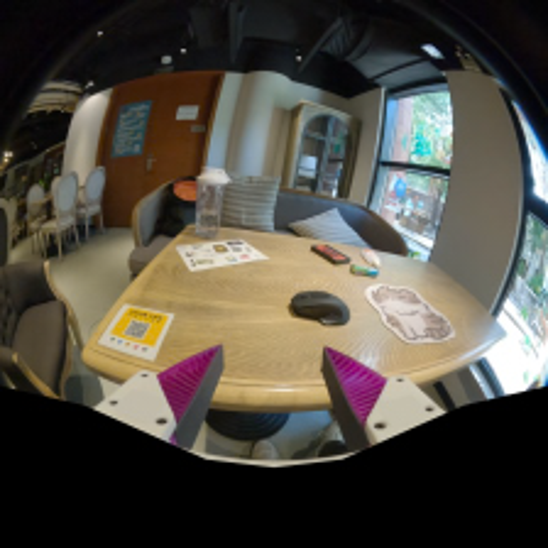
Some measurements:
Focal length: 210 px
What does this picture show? It shows a gripper with purple-lined jaws in front of a wooden table that holds a mouse, a clear bottle and several printed items.
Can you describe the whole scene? A wooden table stands in a seating area that looks like a café, with a curved sofa and striped cushions behind it. On the table are a black mouse, a clear bottle with a white top, a yellow and white card with a QR code, a sheet of small pictures, a cutout drawing and a few small items. There is a brown door and white chairs on the left, a glass-fronted cabinet at the back, and large windows with greenery outside on the right.
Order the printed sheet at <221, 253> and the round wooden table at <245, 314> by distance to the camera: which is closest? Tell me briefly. Should be the round wooden table.
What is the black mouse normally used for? It is used to move the pointer and click on things on a computer.
